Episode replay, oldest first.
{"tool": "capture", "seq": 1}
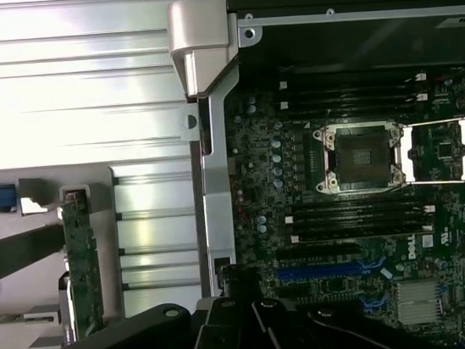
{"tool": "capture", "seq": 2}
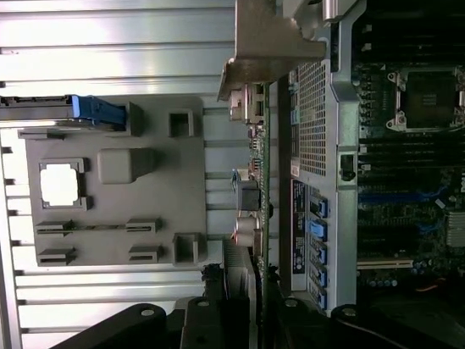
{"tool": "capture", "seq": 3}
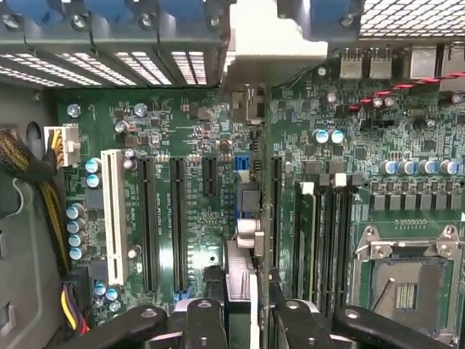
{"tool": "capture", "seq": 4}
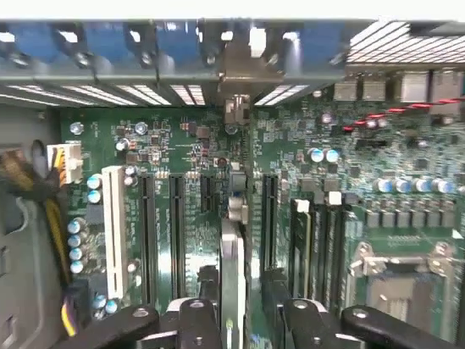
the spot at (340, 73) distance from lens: 113 mm
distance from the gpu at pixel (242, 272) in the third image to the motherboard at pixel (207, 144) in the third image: 103 mm
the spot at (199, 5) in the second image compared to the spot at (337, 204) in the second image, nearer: the spot at (337, 204) in the second image
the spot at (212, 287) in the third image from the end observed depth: 123 mm
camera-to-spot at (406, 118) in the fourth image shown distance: 224 mm
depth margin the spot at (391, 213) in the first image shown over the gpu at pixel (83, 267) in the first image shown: 53 mm
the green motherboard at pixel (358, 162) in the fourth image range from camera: 226 mm
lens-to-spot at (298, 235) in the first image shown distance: 350 mm
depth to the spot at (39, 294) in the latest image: 196 mm
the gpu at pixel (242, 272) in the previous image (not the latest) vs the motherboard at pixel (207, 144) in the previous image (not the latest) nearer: the gpu
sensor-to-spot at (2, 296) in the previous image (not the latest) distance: 159 mm
